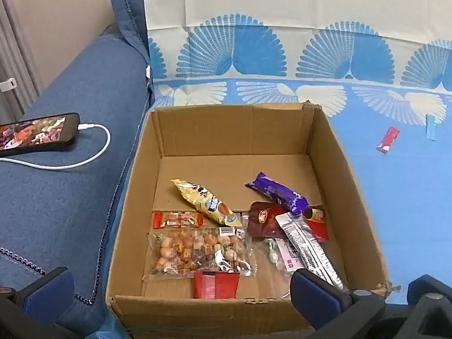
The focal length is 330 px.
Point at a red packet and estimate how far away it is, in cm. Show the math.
Location: (209, 286)
Edges: (194, 284), (237, 286)
Size in pixels = √((237 - 194)² + (286 - 284)²) = 43 px
Actual size ≈ 5.3 cm
Depth = focal length × actual size / size in pixels = 330 × 5.3 / 43 = 40.7 cm
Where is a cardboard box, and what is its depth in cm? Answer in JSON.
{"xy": [219, 148], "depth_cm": 57.5}
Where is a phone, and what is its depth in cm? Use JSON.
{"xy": [55, 132], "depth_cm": 44.6}
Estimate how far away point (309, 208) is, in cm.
47.5
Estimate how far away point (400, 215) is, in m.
0.468
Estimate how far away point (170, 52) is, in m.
0.747
